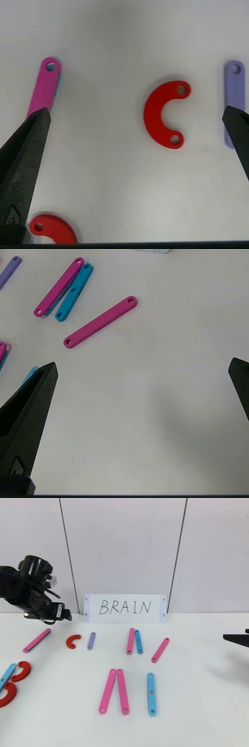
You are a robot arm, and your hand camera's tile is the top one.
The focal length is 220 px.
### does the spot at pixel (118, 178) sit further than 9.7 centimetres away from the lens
yes

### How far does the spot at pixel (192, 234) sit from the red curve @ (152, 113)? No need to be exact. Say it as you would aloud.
thirteen centimetres

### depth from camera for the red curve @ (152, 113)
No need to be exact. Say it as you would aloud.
twenty-three centimetres

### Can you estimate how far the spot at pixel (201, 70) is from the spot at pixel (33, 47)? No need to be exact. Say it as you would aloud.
eighteen centimetres

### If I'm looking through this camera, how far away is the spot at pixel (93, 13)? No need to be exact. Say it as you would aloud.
twenty-three centimetres

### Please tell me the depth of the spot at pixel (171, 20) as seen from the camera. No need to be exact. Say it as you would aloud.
twenty-three centimetres

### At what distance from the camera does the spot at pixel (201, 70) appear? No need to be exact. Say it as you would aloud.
twenty-three centimetres

